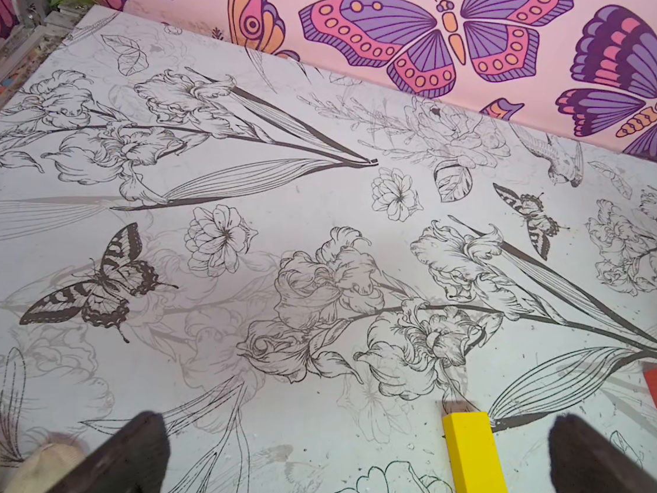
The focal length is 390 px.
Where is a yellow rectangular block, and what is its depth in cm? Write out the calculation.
Pixel: (478, 472)
Opposite edges: (453, 473), (500, 462)
Span in pixels = sqrt((500 - 453)**2 + (473 - 462)**2) = 48 px
Physical span ~ 3.4 cm
Depth = focal length * physical span / span in pixels = 390 * 3.4 / 48 = 27.6 cm
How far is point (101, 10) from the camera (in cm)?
44.3
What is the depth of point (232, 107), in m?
0.413
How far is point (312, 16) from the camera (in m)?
0.477
